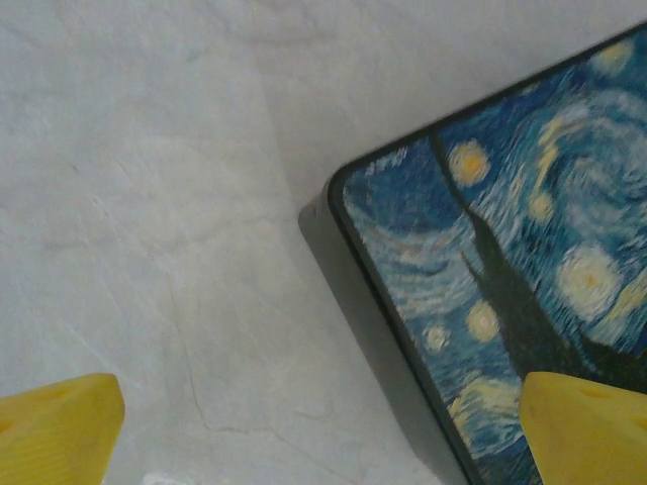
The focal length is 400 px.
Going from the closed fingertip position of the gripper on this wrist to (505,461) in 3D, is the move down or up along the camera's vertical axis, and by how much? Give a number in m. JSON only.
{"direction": "down", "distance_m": 0.050}

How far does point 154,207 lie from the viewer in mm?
213

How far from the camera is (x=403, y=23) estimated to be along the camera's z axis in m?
0.25

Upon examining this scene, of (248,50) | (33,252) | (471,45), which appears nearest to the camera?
(33,252)

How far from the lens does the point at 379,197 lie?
5.87 inches

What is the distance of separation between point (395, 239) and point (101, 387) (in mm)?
105

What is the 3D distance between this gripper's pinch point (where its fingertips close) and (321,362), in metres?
0.14

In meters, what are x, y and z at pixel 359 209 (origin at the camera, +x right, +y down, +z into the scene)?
(0.015, -0.013, 0.147)

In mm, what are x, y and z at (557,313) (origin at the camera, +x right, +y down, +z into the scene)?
(100, 29, 163)

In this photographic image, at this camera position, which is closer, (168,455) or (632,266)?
(632,266)

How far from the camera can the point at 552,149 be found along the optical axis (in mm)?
167

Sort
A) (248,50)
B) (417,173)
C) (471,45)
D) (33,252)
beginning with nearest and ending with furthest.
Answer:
(417,173), (33,252), (248,50), (471,45)

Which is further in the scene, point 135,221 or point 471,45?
point 471,45

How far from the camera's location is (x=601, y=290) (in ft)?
0.55

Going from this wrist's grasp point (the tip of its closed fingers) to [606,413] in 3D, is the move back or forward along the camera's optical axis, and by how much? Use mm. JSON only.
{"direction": "back", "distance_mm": 24}

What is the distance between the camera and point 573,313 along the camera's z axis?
0.542 ft

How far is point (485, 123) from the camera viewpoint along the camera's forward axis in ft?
0.53

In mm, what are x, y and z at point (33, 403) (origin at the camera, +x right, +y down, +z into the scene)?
(-53, 30, 74)

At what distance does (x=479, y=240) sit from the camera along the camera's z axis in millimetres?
157

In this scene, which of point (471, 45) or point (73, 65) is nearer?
point (73, 65)

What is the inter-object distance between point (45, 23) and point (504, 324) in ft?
0.88

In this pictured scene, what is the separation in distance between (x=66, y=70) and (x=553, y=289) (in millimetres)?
260

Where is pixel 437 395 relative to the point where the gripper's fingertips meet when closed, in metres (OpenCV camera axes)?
(0.045, 0.023, 0.057)

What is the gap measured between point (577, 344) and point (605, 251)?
0.139ft

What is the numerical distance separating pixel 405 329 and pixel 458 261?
34mm

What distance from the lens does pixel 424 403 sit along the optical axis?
0.15 meters

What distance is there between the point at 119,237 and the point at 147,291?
0.03 meters
